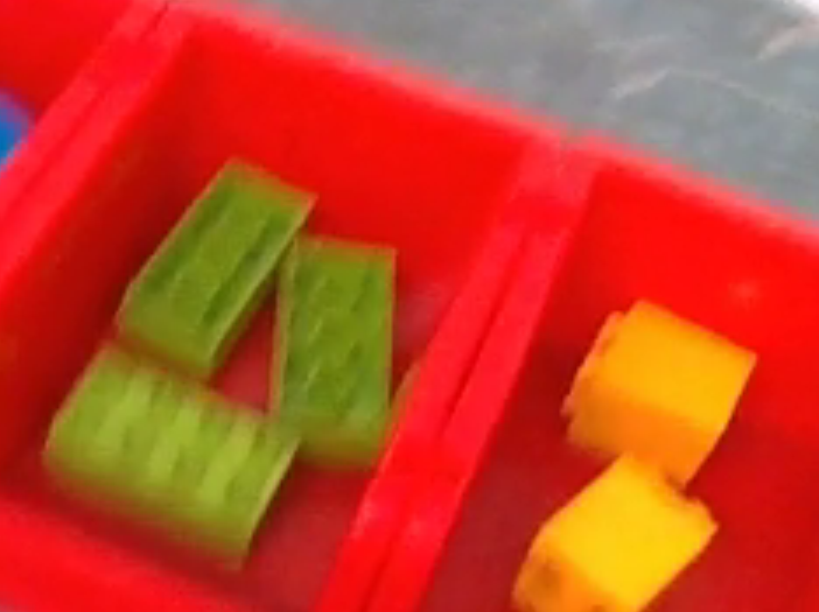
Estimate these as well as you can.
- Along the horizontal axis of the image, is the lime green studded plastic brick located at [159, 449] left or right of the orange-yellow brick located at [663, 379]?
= left
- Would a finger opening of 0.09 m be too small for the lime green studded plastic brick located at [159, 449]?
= Nope.
